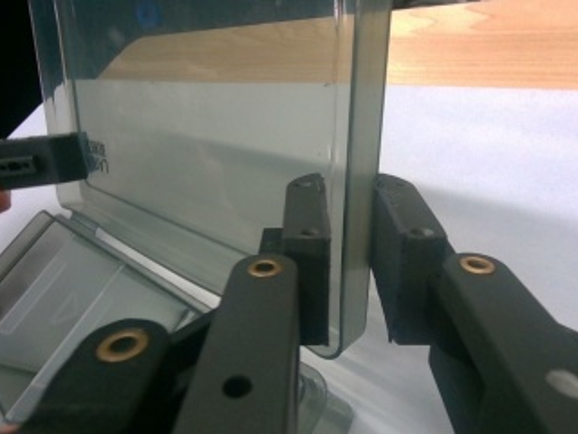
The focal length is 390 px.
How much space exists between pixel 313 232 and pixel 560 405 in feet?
0.160

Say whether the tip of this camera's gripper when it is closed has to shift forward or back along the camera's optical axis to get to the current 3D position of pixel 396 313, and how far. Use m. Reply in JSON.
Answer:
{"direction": "back", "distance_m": 0.032}

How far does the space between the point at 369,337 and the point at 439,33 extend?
208 millimetres

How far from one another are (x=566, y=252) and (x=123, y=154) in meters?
0.198

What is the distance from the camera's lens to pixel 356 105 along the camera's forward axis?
0.288ft

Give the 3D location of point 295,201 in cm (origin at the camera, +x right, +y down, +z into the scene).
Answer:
(0.2, -0.4, 9.3)

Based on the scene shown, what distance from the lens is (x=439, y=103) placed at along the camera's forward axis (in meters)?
0.186

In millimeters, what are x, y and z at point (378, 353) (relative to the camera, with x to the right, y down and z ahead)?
(32, 48, 136)

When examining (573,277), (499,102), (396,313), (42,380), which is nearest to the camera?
(396,313)

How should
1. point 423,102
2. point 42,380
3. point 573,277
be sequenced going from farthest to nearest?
point 423,102
point 42,380
point 573,277

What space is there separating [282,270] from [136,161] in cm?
15.2

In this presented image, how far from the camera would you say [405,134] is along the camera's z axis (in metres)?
0.185

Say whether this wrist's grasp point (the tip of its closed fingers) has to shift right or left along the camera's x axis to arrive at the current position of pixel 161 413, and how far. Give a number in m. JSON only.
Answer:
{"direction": "left", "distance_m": 0.034}

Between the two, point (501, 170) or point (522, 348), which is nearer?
point (522, 348)

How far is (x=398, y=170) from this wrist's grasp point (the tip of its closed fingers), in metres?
0.077

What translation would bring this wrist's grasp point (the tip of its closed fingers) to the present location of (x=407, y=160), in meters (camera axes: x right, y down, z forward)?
(0.037, -0.033, 0.065)

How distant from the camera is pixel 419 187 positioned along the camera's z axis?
0.542 feet

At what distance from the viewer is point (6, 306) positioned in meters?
0.212

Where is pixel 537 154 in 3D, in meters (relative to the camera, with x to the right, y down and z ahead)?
(0.098, -0.025, 0.146)

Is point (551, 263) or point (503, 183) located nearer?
point (551, 263)

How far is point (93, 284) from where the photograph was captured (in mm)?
203

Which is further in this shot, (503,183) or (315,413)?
(503,183)

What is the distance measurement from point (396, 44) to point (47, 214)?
9.34 inches

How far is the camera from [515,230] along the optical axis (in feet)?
0.442

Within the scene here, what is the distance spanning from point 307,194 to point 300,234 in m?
0.022

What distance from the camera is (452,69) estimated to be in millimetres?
226

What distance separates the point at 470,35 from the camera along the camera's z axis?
0.234 meters
